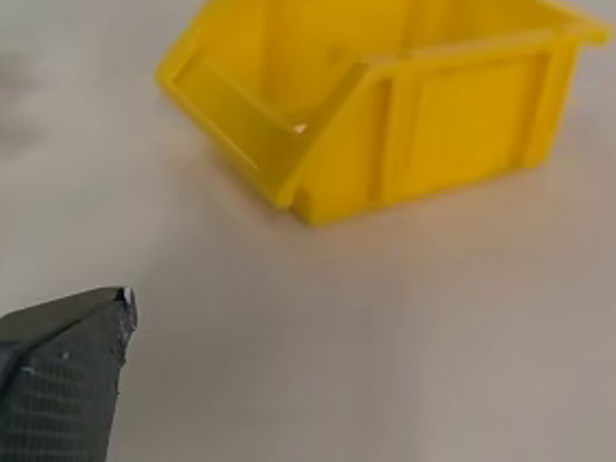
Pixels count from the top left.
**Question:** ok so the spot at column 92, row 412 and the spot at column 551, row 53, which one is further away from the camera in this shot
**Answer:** The spot at column 551, row 53

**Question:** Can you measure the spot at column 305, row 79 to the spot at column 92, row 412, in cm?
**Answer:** 37.8cm

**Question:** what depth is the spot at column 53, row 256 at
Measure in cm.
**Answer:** 33.7cm

